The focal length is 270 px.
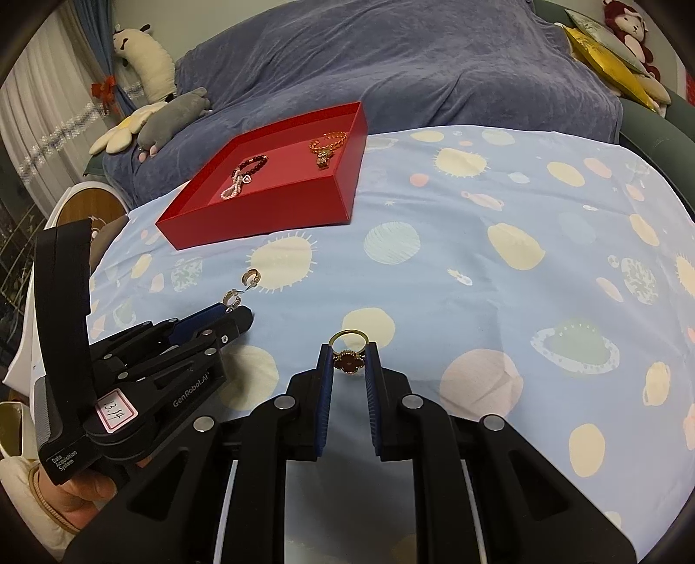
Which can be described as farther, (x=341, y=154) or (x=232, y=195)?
(x=232, y=195)

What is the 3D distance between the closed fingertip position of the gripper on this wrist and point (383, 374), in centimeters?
3.7

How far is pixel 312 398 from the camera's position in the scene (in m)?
0.081

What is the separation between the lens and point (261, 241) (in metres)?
0.253

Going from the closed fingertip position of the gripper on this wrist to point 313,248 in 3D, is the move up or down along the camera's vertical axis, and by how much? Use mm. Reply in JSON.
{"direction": "up", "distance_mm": 65}

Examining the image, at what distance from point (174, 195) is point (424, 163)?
450 mm

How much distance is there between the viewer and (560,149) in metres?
0.248

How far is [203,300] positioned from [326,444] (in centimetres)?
17.3

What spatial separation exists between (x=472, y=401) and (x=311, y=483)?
3.93 inches

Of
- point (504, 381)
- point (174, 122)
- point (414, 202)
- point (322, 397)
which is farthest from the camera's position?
point (174, 122)

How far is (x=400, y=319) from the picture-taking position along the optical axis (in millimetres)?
169

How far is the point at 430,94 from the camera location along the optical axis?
0.602 meters

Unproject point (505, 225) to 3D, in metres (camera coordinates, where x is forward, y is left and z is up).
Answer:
(0.189, -0.129, 0.046)

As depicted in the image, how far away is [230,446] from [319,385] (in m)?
0.038

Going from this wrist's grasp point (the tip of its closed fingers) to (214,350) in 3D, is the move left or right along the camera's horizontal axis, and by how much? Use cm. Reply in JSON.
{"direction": "left", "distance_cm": 7.2}

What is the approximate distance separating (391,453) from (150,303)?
0.987 ft

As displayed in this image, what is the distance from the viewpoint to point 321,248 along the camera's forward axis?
8.90 inches

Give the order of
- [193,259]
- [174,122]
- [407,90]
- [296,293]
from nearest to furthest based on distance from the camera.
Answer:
[296,293] → [193,259] → [407,90] → [174,122]

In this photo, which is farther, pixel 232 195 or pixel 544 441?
pixel 232 195

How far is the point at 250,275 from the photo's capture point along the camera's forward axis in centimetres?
22.8

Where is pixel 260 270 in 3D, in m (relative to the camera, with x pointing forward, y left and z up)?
(0.228, 0.077, 0.010)

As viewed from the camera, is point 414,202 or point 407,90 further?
point 407,90

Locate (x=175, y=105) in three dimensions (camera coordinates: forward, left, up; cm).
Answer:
(86.9, 82.7, 84.8)

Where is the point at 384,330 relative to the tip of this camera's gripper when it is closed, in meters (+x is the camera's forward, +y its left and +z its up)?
(0.038, -0.022, 0.006)

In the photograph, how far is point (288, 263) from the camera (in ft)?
0.736

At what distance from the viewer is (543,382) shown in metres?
0.116
